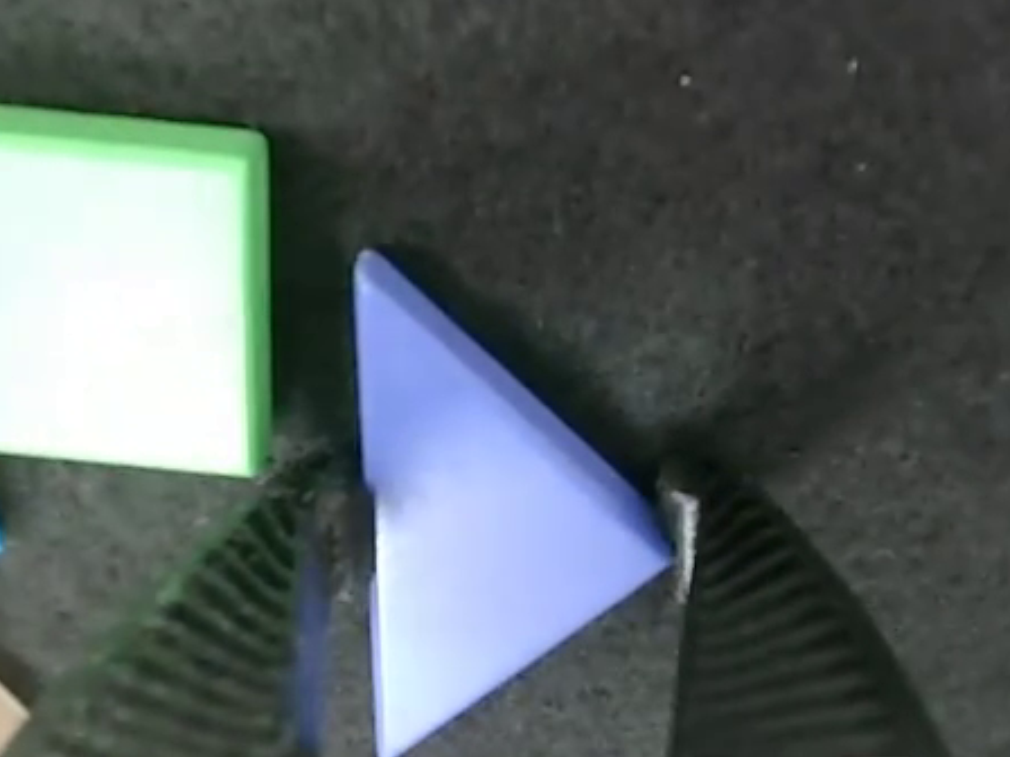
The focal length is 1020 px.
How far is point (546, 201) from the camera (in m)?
0.098
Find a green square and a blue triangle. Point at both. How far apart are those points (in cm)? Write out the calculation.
Green square: at (77, 273), depth ≈ 9.6 cm
Blue triangle: at (512, 537), depth ≈ 11.3 cm
Offset across the image ≈ 4.9 cm
Depth offset = 11.3 − 9.6 = 1.7 cm
Straight-line distance = √(offset across the image² + depth offset²) = √(4.9² + 1.7²) = 5.2 cm
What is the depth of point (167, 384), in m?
0.101
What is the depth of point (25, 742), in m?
0.081
